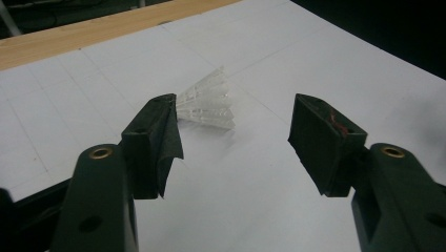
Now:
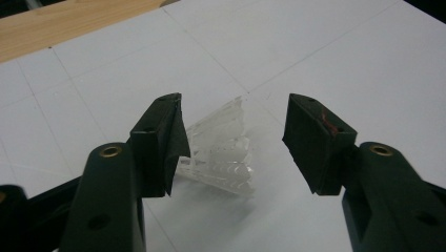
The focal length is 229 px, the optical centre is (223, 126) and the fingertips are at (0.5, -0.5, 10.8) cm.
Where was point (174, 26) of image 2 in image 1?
[170, 37]
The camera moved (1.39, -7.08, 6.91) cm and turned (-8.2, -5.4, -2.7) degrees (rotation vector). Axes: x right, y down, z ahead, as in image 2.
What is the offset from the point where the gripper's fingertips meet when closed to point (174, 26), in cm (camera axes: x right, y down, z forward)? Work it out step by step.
Same point in image 1: (170, 37)
Lens distortion: small
Without the rotation = (170, 37) rotated by (8.2, 5.4, 2.7) degrees = (195, -3)
Shift in y = -3 - 26 = -29 px
Pixels from centre = -3 - 126 = -129 px
Depth = (focal length * move down - pixels from centre * move ahead) / shift = (229 * (-7.08) - (-129) * 6.91) / (-29) = (-1621.32 - (-891.39)) / (-29) = -729.93 / (-29) = 25.2 cm
Right of the camera = (x - centre x) * depth / focal length = (174 - 223) * 25.2 / 229 = -5.4 cm
Down from the camera = (y - centre y) * depth / focal length = (26 - 126) * 25.2 / 229 = -11.0 cm
Offset = (right, down, depth) - fingertips = (-5.4, -11.0, 25.2) - (0.5, -0.5, 10.8) = (-5.9, -10.5, 14.4) cm
Between the fingers? no
